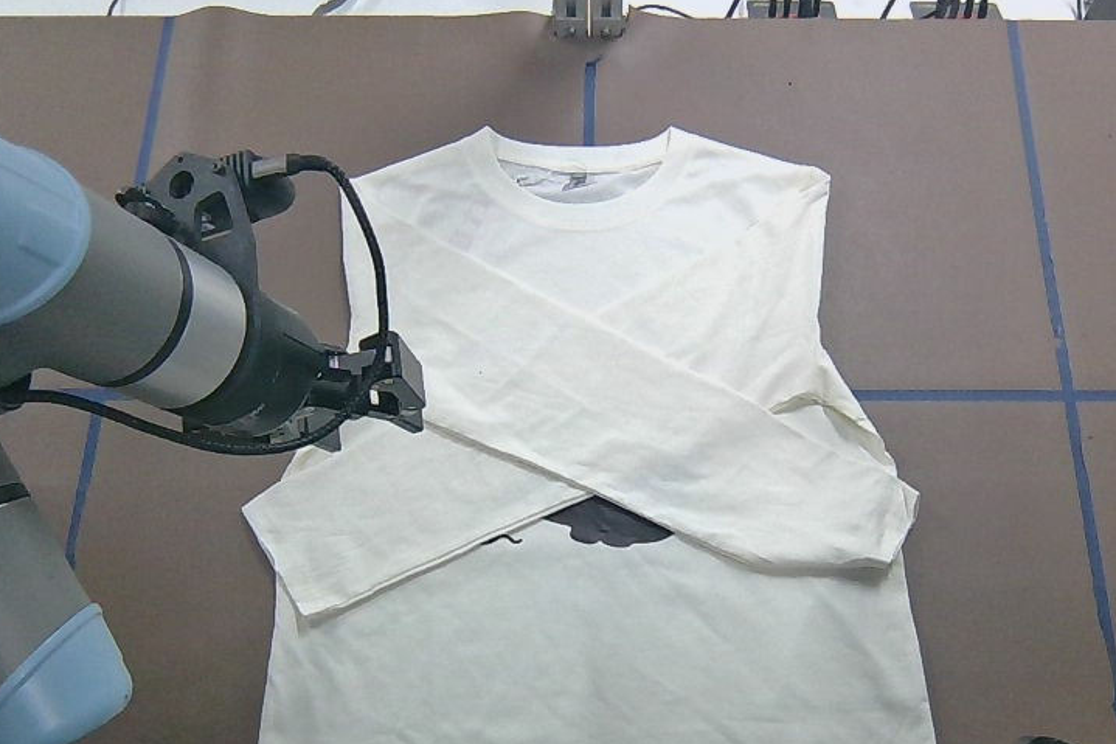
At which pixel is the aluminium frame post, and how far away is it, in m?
(589, 3), 0.991 m
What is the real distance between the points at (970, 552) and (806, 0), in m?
0.635
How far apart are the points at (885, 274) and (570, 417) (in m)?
0.305
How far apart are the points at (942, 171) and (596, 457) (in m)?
0.425
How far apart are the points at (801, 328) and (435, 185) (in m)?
0.352
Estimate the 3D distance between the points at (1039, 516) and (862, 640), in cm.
18.1
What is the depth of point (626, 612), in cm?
83.1
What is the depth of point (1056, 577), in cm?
85.1
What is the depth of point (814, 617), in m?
0.825
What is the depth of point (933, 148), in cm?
98.6
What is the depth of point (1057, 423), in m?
0.893
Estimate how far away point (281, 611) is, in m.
0.826
